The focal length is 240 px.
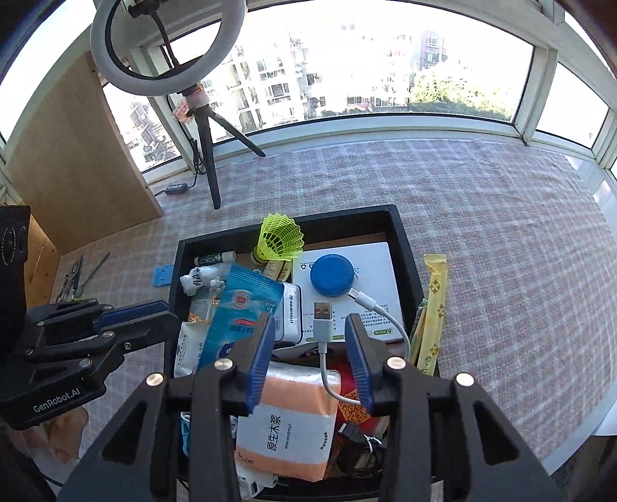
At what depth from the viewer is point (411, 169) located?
16.55 inches

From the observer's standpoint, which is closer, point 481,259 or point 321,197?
point 481,259

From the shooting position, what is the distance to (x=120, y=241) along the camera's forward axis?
45.3 centimetres

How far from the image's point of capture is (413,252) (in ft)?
1.096

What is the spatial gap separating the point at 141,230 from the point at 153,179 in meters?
0.182

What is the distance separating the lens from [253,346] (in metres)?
0.093

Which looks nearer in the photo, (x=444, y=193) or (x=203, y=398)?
(x=203, y=398)

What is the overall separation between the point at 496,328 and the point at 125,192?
0.718 meters

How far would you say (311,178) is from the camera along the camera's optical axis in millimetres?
441

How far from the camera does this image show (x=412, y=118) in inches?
19.94

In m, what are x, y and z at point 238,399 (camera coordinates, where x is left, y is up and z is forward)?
(0.023, -0.045, 0.066)

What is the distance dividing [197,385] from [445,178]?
1.642 feet

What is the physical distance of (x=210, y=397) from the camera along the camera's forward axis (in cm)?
6.2

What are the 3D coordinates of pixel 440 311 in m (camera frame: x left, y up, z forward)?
(-0.138, -0.053, 0.219)

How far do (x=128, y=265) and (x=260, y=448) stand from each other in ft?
1.506

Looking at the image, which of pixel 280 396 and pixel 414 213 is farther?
pixel 414 213

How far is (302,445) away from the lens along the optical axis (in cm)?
16.1

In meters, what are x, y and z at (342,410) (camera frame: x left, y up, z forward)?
(-0.033, -0.153, 0.206)

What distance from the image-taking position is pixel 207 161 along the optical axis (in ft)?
1.219

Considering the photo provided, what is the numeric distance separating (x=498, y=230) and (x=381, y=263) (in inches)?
10.16

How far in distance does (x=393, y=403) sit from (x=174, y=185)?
599 mm

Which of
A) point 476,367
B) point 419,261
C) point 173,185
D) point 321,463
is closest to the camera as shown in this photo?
point 321,463

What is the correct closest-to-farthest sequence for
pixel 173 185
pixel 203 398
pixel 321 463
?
pixel 203 398 < pixel 321 463 < pixel 173 185
